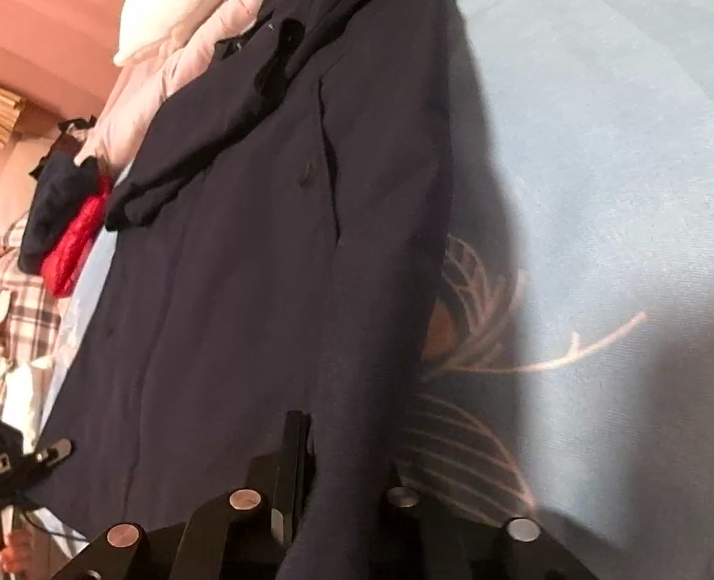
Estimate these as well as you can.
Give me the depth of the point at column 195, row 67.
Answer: Its depth is about 48.9 centimeters.
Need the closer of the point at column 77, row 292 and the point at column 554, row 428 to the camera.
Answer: Looks like the point at column 554, row 428.
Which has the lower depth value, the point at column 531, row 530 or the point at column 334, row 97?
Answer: I'd say the point at column 531, row 530.
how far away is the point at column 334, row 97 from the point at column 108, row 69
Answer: I get 127.6 centimeters.
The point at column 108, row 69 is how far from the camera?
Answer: About 96.6 centimeters from the camera.
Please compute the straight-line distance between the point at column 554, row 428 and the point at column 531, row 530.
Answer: About 3.0 centimeters, straight-line.
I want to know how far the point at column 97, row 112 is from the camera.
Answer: The point at column 97, row 112 sits about 109.5 centimeters away.
